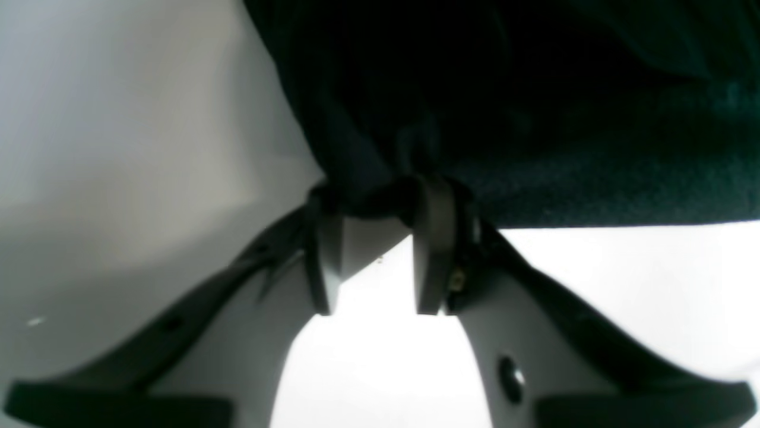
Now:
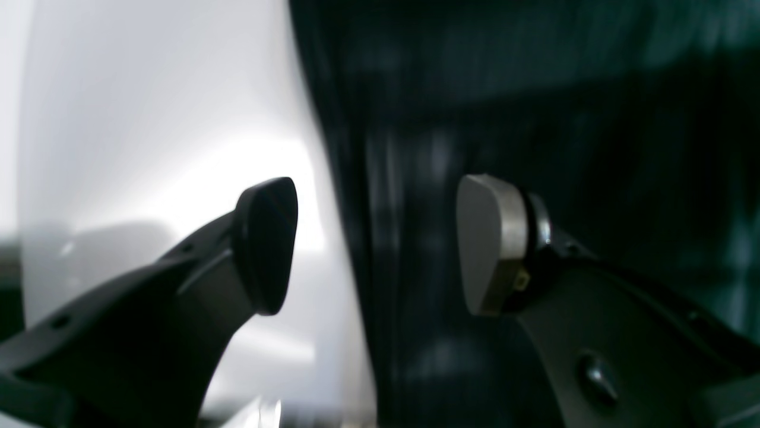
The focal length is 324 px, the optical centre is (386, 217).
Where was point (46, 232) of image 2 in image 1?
out of view
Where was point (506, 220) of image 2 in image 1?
moved
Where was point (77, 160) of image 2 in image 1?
out of view
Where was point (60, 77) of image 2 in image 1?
out of view
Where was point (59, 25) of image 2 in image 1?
out of view
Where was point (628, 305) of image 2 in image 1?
on the gripper
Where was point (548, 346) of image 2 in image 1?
on the gripper
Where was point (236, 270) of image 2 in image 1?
on the gripper
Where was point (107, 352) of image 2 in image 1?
on the gripper
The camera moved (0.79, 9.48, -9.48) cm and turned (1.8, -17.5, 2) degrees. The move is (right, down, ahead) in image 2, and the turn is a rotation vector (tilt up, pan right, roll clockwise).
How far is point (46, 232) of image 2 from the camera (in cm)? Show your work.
Same point in image 1: out of view, so can't triangulate
Depth ≈ 32.1 cm
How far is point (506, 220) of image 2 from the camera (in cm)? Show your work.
Same point in image 1: it moved, so can't triangulate
Depth ≈ 7.6 cm
